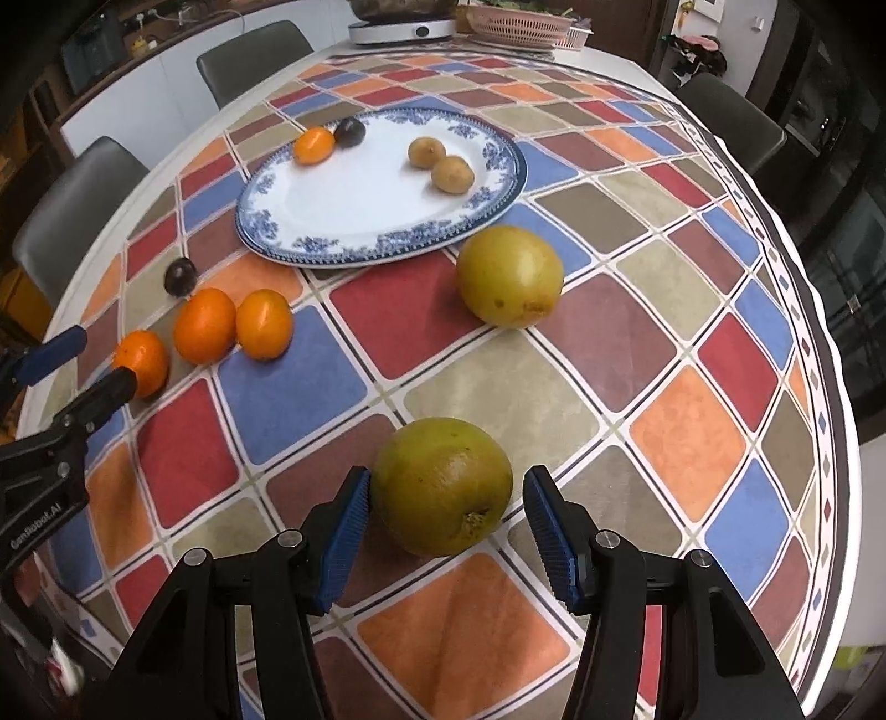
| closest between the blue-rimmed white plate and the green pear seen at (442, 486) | green pear |
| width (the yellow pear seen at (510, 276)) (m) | 0.047 |
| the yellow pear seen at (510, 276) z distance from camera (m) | 0.131 |
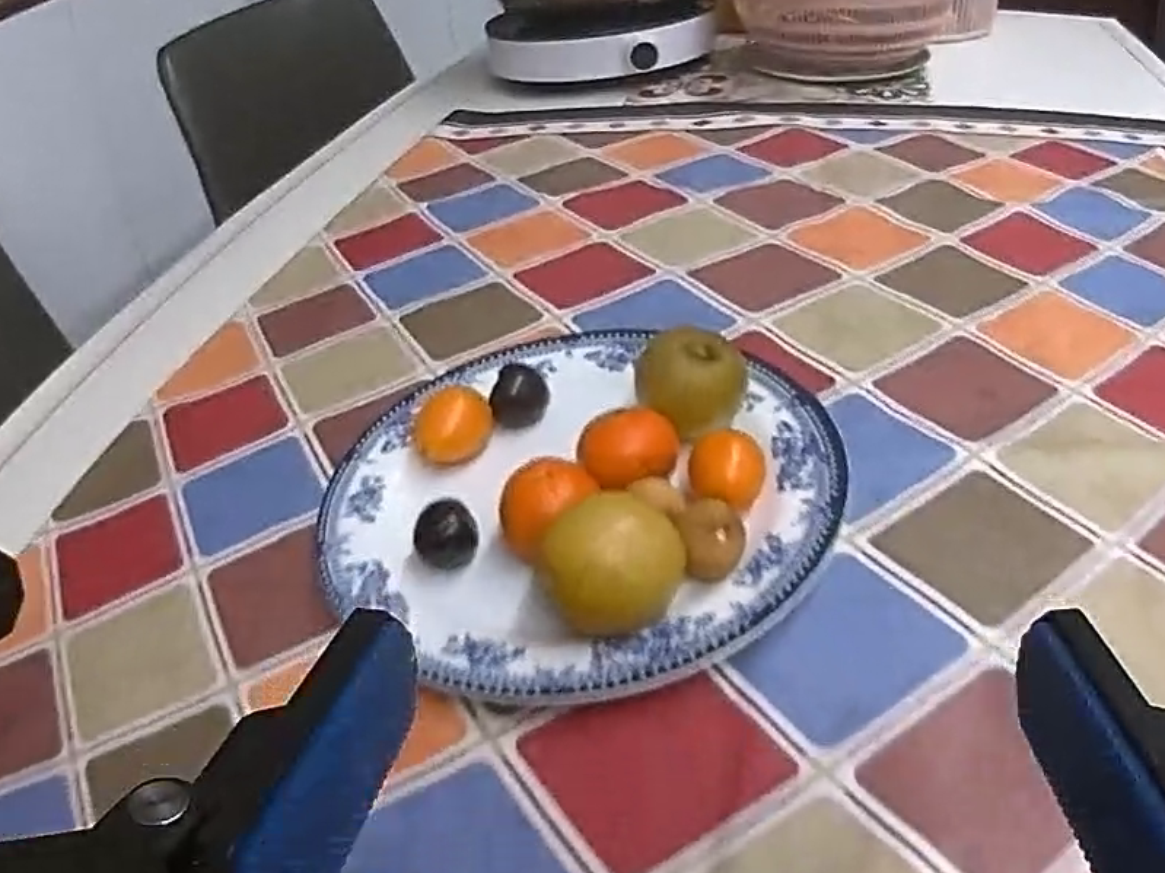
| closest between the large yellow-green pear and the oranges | large yellow-green pear |
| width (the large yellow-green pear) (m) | 0.048 |
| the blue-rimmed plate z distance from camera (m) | 0.327 |
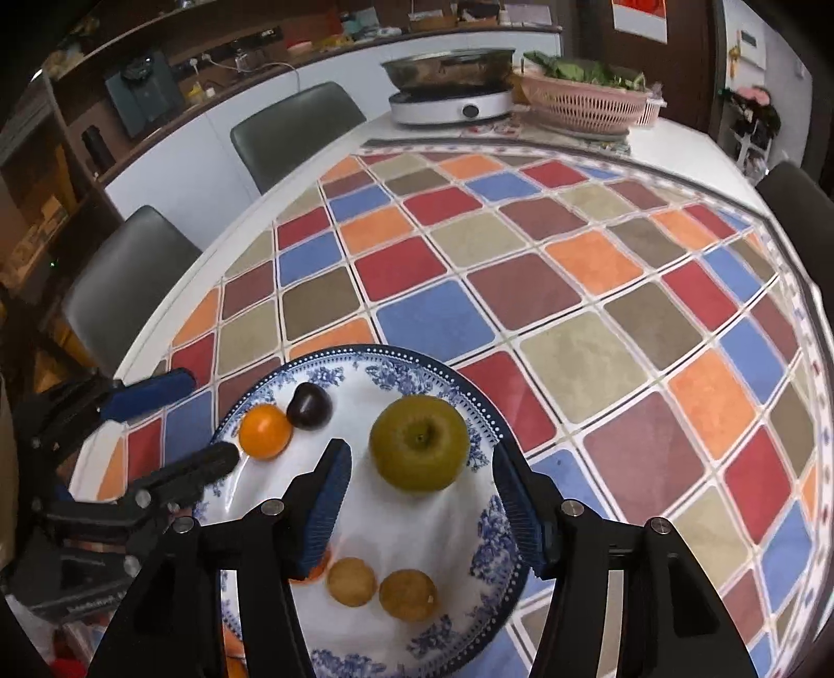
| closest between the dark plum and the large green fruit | large green fruit |
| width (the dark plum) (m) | 0.027 |
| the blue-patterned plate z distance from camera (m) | 0.207 |
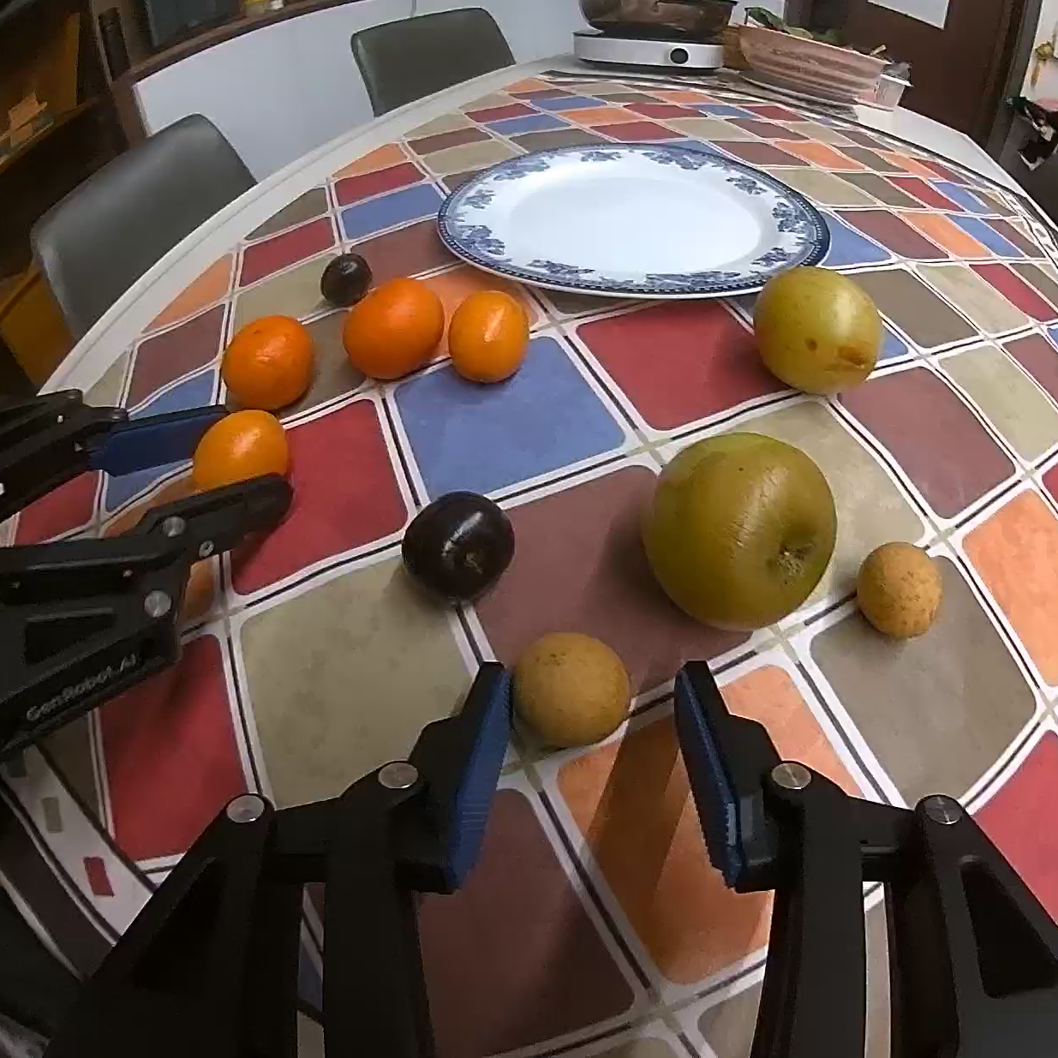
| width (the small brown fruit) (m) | 0.027 |
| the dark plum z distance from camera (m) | 0.128 |
